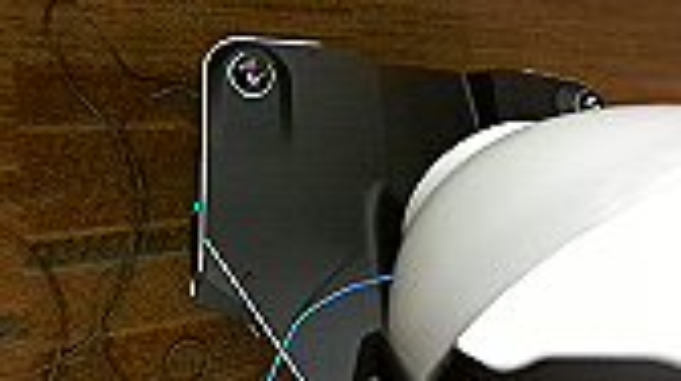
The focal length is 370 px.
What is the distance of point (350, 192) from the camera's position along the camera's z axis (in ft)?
1.472

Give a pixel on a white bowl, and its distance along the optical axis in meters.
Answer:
[549,245], 0.137 meters

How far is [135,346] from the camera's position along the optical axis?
64.5 cm

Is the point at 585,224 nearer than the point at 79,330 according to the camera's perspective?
Yes

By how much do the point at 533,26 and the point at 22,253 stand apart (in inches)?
45.13

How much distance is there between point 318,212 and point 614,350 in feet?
1.099

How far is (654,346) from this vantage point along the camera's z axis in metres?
0.119

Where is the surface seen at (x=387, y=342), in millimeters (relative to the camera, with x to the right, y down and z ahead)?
(20, 64, 155)

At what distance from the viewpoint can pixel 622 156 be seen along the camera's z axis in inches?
5.60

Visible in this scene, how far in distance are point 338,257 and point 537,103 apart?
42.1cm

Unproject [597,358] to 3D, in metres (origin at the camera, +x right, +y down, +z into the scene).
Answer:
(0.086, 0.056, 0.122)

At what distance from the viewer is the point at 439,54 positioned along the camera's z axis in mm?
706

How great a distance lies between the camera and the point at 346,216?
17.32 inches

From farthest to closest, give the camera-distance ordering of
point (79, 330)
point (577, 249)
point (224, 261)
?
point (79, 330), point (224, 261), point (577, 249)

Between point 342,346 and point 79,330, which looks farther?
point 79,330

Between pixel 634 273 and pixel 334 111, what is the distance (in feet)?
1.250

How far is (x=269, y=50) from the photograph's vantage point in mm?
461

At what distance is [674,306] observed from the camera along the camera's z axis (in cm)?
13.1
